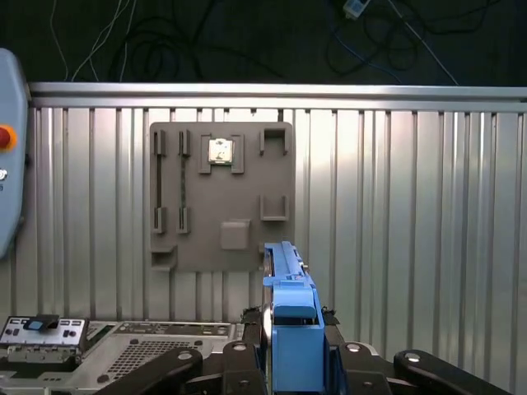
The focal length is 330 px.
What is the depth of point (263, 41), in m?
1.256
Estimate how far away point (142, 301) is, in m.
0.483
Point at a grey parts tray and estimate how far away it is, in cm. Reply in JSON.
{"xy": [222, 177], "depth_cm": 47.0}
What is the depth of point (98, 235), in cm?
48.1
